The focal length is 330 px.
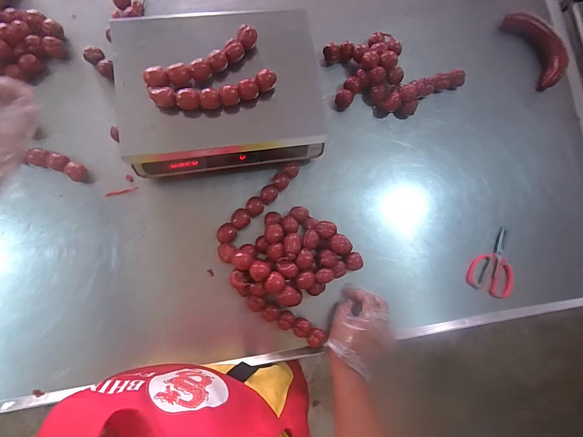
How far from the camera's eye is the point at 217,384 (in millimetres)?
390

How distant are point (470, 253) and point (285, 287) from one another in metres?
0.39

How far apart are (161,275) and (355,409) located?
408 mm

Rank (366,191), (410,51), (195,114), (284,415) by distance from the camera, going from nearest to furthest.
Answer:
(284,415) → (195,114) → (366,191) → (410,51)

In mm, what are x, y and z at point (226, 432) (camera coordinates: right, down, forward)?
(-62, 206, 313)

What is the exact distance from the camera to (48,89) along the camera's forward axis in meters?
0.64

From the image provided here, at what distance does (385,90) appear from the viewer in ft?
2.22

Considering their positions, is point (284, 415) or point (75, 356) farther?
point (75, 356)

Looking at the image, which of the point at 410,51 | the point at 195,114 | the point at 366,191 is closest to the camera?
the point at 195,114

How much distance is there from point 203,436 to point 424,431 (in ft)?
4.70

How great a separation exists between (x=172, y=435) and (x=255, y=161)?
0.44 metres

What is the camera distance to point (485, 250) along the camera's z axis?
66.3 cm

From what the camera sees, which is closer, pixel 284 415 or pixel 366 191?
pixel 284 415

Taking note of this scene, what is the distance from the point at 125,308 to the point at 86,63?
1.604 ft

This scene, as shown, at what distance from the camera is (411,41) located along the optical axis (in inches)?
29.13

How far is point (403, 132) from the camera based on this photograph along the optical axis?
688 millimetres

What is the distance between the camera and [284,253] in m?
0.58

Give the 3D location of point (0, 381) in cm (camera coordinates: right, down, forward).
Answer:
(-49.7, 27.8, 55.7)

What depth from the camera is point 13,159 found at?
40.5 cm

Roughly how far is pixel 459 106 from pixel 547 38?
263 millimetres

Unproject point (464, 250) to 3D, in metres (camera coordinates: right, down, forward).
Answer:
(0.355, 0.066, 0.665)

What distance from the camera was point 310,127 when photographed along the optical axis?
577mm

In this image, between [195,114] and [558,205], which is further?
[558,205]
